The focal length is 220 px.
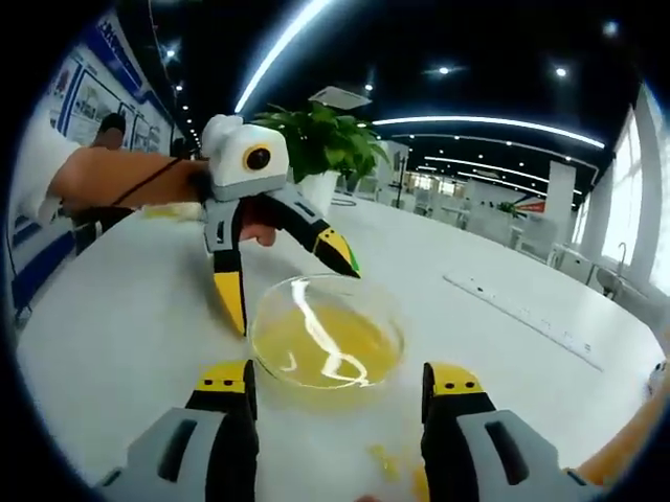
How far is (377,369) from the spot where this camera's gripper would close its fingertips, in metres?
0.018

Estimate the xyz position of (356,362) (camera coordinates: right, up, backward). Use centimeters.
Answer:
(0.7, -6.6, -13.2)

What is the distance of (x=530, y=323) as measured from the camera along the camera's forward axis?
0.197 metres

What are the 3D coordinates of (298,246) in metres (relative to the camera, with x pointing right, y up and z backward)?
(-0.073, 0.020, -0.343)

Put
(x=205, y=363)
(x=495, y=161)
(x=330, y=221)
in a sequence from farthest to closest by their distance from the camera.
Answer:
(x=495, y=161)
(x=330, y=221)
(x=205, y=363)

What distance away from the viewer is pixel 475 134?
3721 millimetres

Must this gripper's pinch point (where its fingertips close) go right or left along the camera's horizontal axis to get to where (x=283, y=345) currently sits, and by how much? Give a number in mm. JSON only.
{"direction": "left", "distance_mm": 51}

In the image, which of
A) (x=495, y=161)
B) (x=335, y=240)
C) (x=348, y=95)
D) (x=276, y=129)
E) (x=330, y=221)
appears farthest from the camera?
(x=495, y=161)

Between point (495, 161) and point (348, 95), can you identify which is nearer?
point (348, 95)

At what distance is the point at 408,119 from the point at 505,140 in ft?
7.232

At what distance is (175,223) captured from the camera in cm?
37.9

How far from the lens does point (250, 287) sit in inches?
8.12

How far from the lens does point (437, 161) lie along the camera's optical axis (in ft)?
15.584

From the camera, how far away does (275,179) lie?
0.203 metres

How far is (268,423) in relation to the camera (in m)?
0.083

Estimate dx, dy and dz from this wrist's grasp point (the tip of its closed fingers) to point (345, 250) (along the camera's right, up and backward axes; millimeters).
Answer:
(-11, 63, -72)

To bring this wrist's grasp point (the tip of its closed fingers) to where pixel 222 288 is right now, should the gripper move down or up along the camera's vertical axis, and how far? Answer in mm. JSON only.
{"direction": "up", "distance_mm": 35}

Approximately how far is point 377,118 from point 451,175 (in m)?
2.246

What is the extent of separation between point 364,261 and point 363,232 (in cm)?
19.1

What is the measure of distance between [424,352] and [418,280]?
14.4 centimetres

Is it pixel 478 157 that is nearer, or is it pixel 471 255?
pixel 471 255

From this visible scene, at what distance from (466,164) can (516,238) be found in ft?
11.021

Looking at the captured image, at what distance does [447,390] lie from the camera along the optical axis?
0.075 meters

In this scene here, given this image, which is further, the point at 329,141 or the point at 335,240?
the point at 329,141

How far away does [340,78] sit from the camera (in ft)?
9.376

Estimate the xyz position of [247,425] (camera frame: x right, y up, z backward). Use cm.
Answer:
(-3.3, -5.6, -5.4)

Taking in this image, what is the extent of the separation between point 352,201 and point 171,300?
104.5 centimetres
